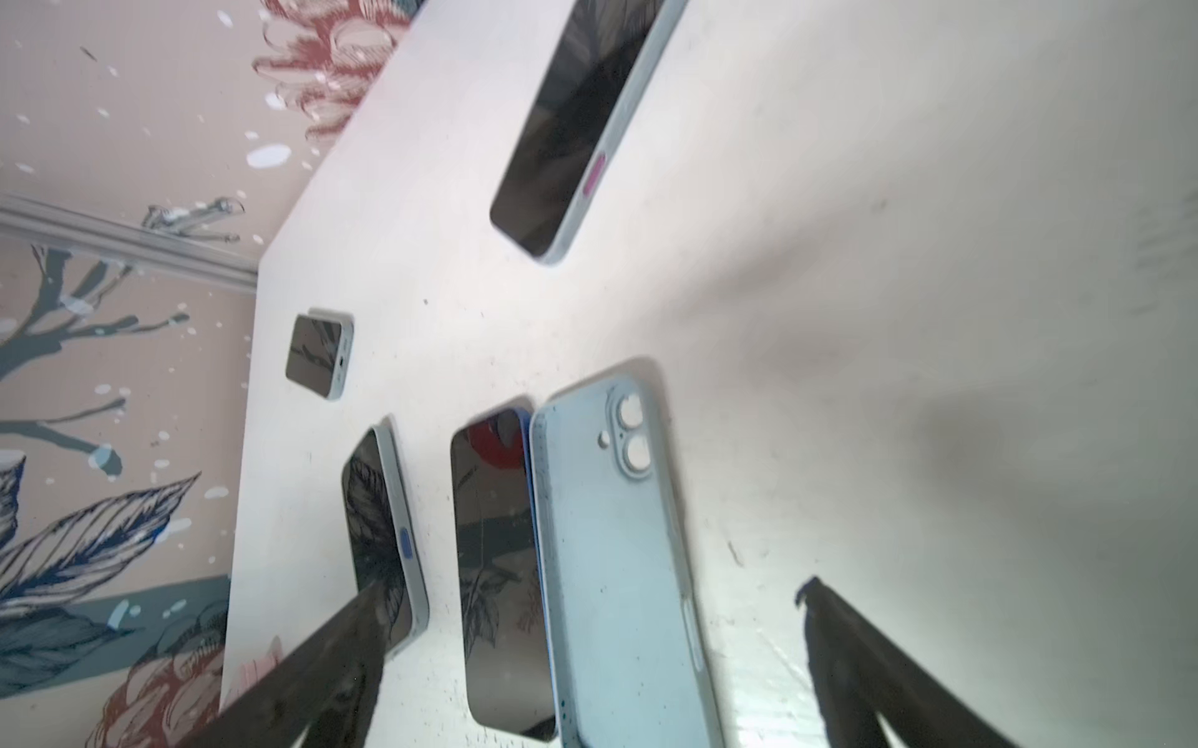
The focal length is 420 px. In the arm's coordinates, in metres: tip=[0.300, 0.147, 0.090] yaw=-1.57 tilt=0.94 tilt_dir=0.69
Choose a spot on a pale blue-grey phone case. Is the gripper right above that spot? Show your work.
Pale blue-grey phone case: at (626, 645)
Going straight down, the gripper lands at: (741, 556)
Offset right in the image ≈ -0.053 m
Offset up in the image ≈ -0.040 m
Image right, in the arm's axes = (cos(yaw), sin(yaw)) = (cos(-1.57), sin(-1.57)) = (0.001, -1.000)
Image up, in the arm's axes = (-sin(yaw), cos(yaw)) = (1.000, 0.001)
Move = offset right · image right + offset up · image up = -0.053 · (0.001, -1.000) + (-0.040) · (1.000, 0.001) = (-0.040, 0.053) m
Target = tip + move = (0.300, 0.147) + (-0.040, 0.053) = (0.260, 0.200) m
Length of the move = √((-0.040)² + 0.053²) = 0.066 m
Lined up (within 0.02 m)? 0.066 ≥ 0.02, so no
